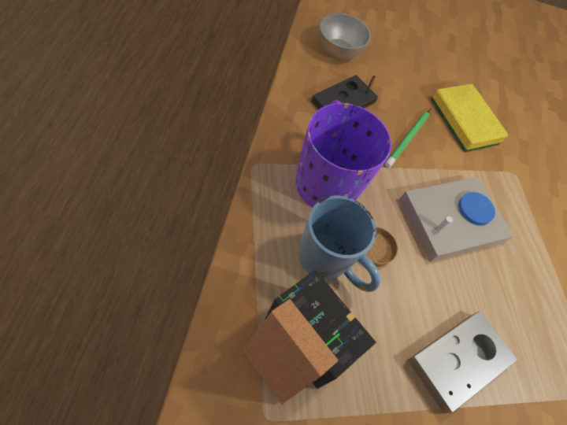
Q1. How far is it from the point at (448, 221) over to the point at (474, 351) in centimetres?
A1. 15.5 cm

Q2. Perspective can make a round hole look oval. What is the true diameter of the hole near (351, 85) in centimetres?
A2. 1.9 cm

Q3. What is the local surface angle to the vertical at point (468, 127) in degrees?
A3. 89 deg

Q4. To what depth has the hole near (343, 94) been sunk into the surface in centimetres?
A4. 0.4 cm

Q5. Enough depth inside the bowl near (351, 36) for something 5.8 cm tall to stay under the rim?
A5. No

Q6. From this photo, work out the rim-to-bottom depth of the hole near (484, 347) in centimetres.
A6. 1.8 cm

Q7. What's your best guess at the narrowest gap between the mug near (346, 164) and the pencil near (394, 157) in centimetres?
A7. 5.2 cm

